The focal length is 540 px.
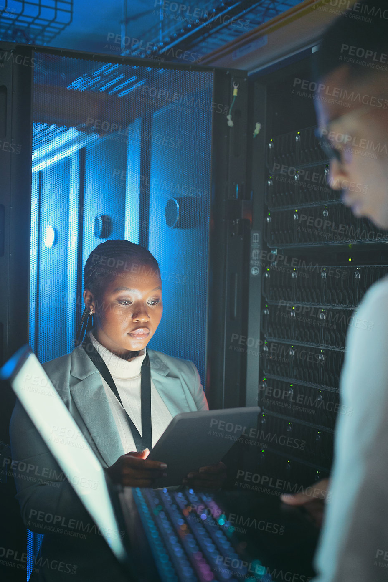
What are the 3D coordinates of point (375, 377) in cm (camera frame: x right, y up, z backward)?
(21, -10, -62)

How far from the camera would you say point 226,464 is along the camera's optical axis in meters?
1.64

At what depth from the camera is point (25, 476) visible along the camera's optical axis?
1.43m

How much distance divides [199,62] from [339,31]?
0.79m

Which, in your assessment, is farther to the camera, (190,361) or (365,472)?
(190,361)

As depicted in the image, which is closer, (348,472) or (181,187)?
(348,472)

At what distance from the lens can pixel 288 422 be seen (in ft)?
4.89

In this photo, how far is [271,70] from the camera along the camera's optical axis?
4.84 feet

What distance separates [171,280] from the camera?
5.34 ft

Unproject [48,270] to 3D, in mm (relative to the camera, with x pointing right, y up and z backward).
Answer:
(-404, 56, -1523)

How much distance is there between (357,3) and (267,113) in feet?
1.50

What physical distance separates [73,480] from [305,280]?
0.81 meters

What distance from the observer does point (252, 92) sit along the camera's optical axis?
1.58 meters

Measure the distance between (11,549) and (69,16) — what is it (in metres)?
2.53

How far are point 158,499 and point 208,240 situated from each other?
0.78 meters

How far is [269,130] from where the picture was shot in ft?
5.15

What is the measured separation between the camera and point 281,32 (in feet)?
4.58

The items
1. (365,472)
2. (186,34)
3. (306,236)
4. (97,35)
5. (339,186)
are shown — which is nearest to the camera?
(365,472)

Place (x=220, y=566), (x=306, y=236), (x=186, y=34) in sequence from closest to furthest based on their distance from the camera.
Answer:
(x=220, y=566)
(x=306, y=236)
(x=186, y=34)

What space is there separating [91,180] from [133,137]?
0.58 ft

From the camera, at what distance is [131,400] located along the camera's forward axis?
5.21 feet

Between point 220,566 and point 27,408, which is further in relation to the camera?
point 27,408

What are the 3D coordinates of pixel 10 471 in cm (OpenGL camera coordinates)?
(-49, -48, -145)
